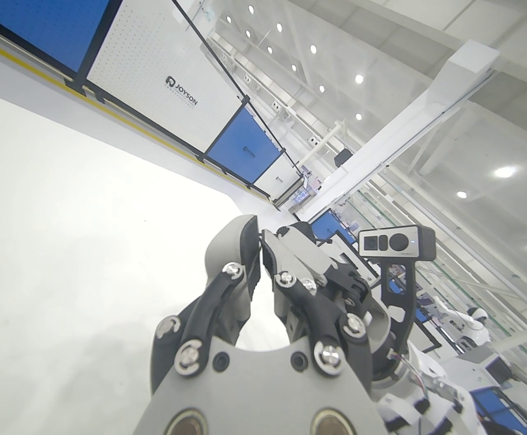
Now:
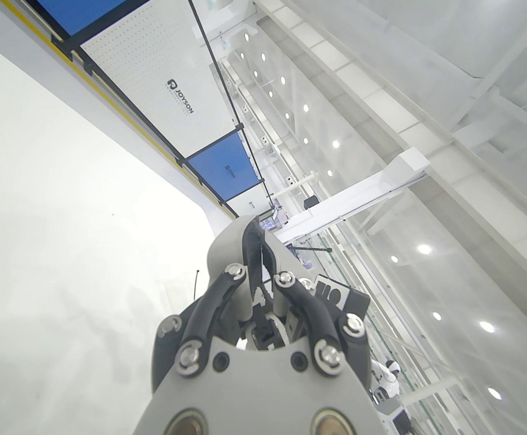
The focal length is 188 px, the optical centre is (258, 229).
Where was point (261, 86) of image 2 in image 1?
[257, 45]
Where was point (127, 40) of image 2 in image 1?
[117, 53]
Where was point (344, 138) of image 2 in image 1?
[368, 67]
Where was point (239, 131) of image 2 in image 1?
[247, 105]
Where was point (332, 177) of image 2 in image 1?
[363, 120]
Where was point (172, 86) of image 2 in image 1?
[171, 84]
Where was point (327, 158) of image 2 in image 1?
[352, 100]
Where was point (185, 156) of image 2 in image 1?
[203, 151]
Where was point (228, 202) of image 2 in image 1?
[255, 183]
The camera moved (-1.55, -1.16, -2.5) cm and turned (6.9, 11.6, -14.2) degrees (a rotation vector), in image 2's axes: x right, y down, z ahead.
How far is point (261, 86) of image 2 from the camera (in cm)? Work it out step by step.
Match in image 1: (257, 45)
Lens distortion: small
Without the rotation = (257, 45) rotated by (-6.9, -11.6, 14.2) degrees = (259, 85)
Parallax in x = 259 - 261 = -2 px, too small to triangulate
Depth by eye ~ 558.2 cm
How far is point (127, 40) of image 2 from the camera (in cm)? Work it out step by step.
Match in image 1: (117, 53)
Lens distortion: too large to triangulate
Depth by eye ~ 146.7 cm
